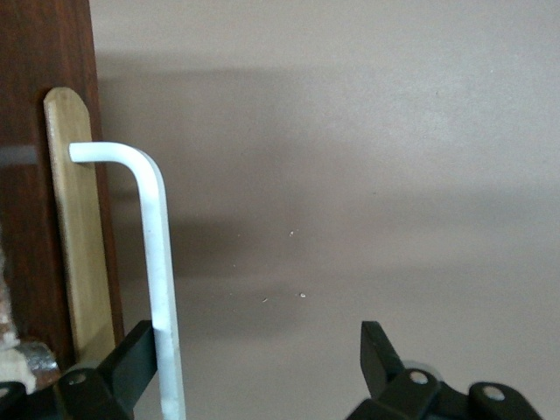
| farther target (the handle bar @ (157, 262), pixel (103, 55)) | pixel (103, 55) |
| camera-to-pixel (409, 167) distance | 279 mm |
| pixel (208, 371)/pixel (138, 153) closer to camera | pixel (138, 153) |
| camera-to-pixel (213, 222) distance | 280 mm |
